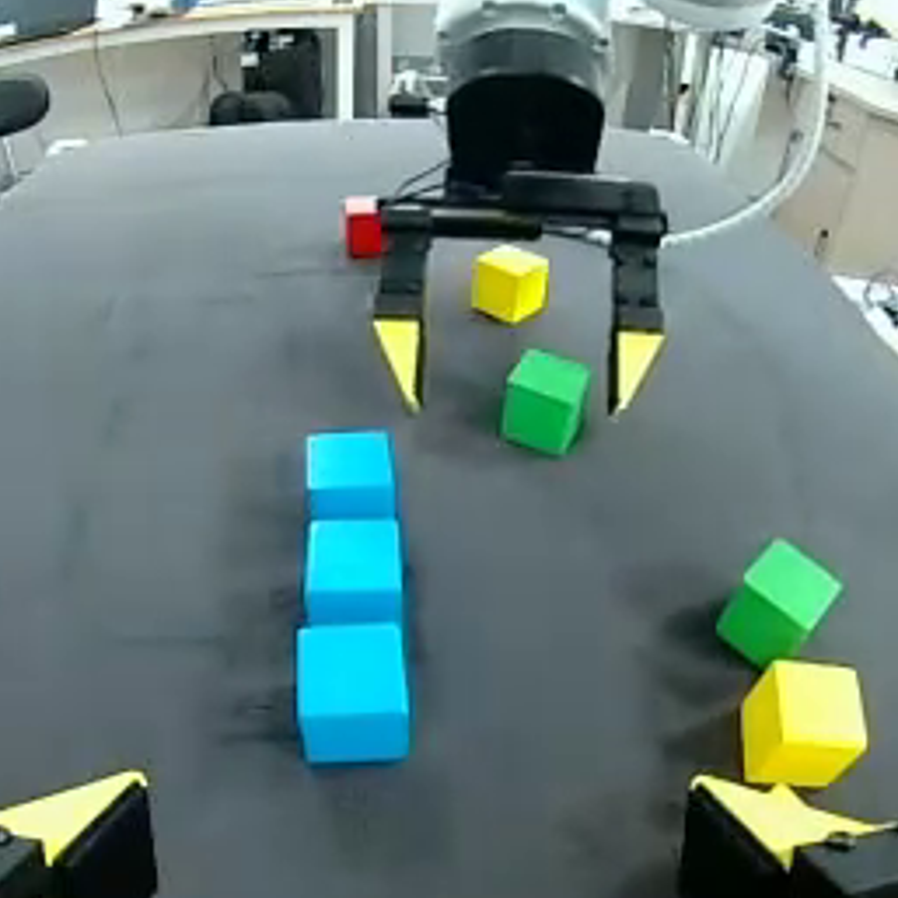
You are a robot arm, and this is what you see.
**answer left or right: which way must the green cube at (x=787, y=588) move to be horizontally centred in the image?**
left

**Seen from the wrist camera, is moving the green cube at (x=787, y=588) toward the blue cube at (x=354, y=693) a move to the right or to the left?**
left

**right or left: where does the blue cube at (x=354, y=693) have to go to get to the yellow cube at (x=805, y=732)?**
right

